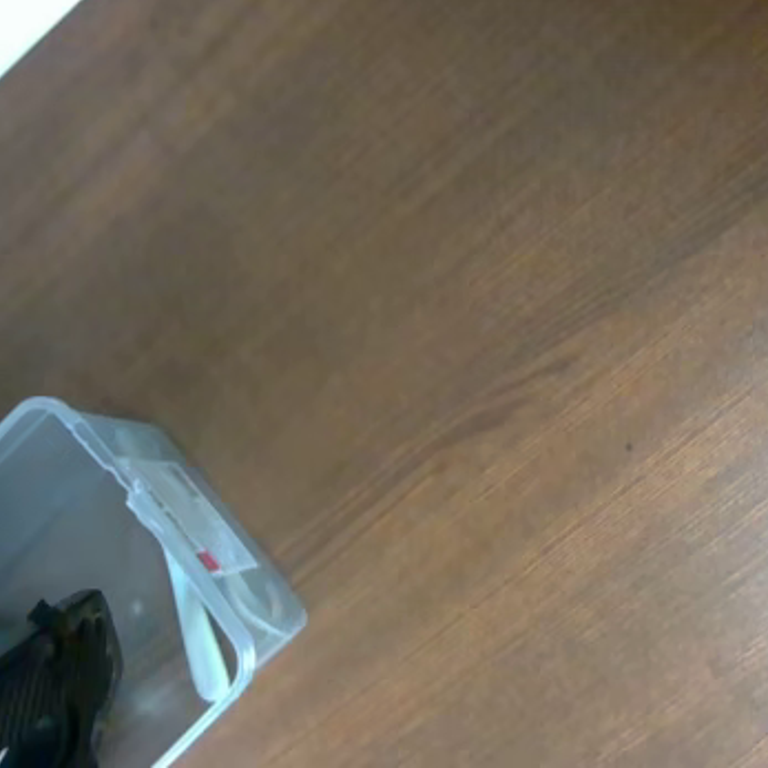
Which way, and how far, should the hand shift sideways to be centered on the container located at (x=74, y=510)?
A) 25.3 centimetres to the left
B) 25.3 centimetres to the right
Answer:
A)
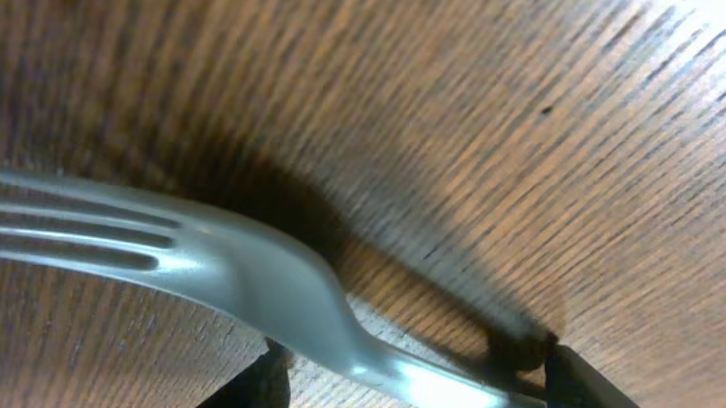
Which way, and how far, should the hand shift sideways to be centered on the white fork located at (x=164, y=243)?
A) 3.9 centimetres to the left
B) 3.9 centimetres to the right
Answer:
A)
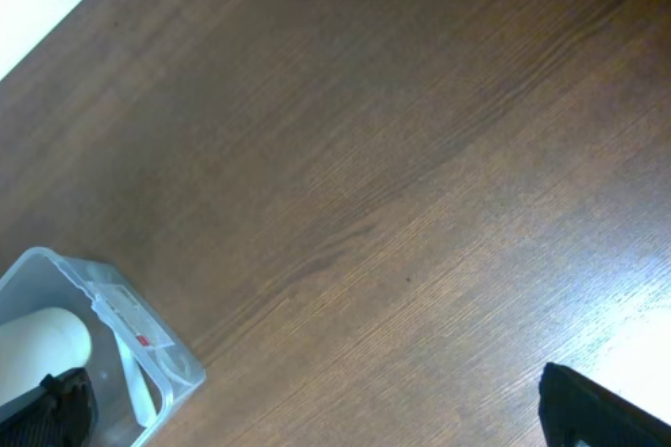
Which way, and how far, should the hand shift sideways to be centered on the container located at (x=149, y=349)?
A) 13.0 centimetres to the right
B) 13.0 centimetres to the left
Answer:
B)
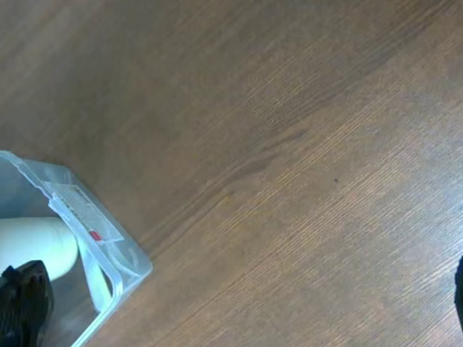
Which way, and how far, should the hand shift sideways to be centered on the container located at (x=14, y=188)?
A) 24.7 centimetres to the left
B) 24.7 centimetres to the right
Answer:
A)
